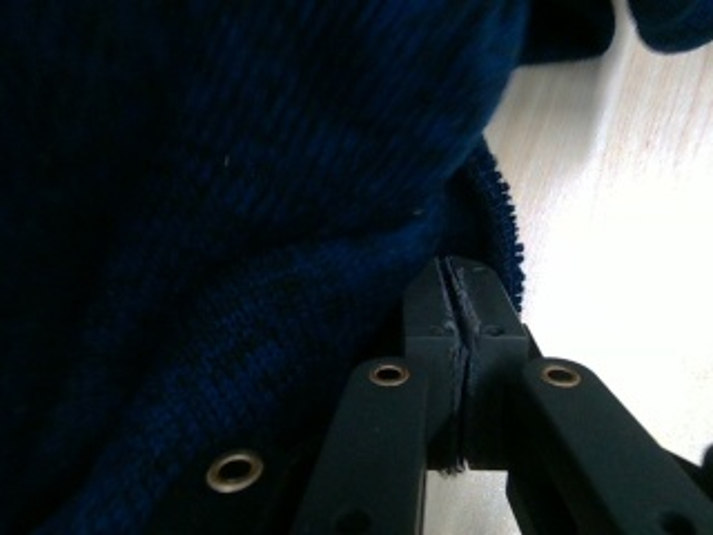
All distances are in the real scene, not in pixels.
distance the spot at (304, 306) to the spot at (417, 364):
0.9 inches
the spot at (272, 288) compared to the spot at (589, 137), nearer:
the spot at (272, 288)
the spot at (304, 306) depth:
3.4 inches
sensor-to-spot at (587, 88) distance:
5.3 inches
the spot at (587, 413) observed depth:
2.3 inches
